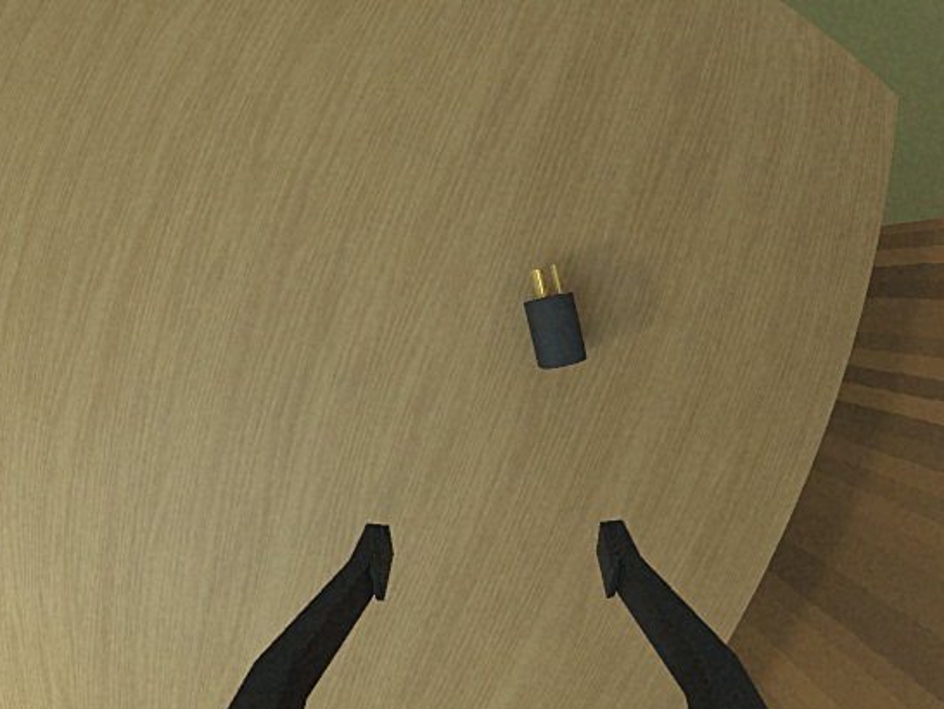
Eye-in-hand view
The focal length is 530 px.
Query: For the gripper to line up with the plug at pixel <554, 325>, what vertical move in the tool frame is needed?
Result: up 7 mm
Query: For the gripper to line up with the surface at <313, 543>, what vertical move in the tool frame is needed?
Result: down 139 mm
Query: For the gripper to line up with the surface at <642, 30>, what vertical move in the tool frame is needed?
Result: up 213 mm
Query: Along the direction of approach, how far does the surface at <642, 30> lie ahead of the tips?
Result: 295 mm
